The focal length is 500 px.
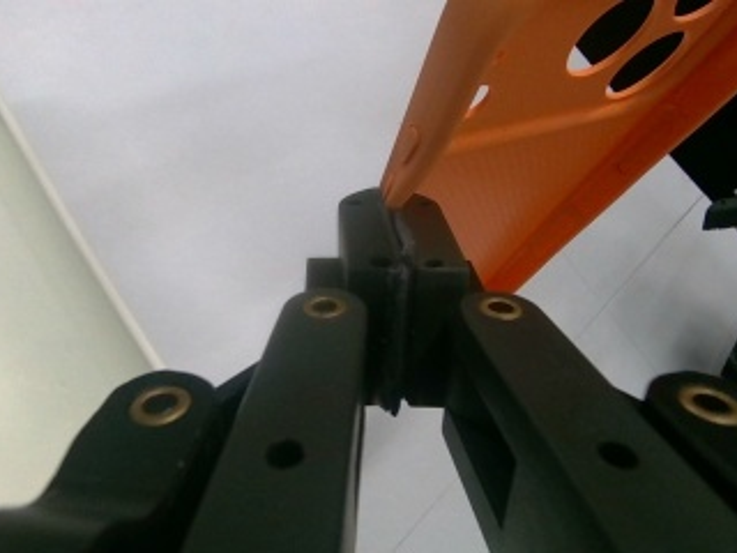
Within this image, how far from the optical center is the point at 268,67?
34.1 cm

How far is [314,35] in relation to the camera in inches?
14.79

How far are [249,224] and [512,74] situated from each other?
0.203 metres

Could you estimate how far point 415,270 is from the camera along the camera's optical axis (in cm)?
8.7

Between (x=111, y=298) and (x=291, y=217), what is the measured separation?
0.362 feet

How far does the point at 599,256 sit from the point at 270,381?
40.8 cm

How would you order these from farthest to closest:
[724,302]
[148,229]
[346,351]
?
1. [724,302]
2. [148,229]
3. [346,351]

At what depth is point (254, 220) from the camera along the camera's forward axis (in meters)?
0.287

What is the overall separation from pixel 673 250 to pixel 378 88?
0.313m

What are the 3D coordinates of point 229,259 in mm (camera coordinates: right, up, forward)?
(-76, 9, 270)

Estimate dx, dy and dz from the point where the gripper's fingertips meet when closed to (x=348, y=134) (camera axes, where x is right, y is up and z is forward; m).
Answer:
(-0.015, 0.094, 0.241)

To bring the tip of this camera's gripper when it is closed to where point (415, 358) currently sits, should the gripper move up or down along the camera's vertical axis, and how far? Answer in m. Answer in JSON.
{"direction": "down", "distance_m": 0.019}

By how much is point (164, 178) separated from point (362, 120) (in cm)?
15.2

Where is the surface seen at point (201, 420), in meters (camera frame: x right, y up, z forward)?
(-0.020, -0.017, 0.060)

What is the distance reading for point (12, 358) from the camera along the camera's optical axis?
0.671 ft

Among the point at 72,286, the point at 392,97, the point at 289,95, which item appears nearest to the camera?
the point at 72,286

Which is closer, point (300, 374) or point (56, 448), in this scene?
point (300, 374)

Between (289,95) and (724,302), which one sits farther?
(724,302)

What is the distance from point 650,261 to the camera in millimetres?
448

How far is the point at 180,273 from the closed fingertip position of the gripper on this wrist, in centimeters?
17.6

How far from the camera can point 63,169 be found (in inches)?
9.79

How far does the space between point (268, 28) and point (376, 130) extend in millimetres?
107

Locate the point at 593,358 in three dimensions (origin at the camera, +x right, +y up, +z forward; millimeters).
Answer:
(162, -59, 366)

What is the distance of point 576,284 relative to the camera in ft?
1.281

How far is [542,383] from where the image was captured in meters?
0.064

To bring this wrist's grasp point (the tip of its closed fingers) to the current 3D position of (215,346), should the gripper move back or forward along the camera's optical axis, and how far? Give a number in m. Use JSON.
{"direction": "forward", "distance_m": 0.139}

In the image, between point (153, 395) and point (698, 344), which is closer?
point (153, 395)
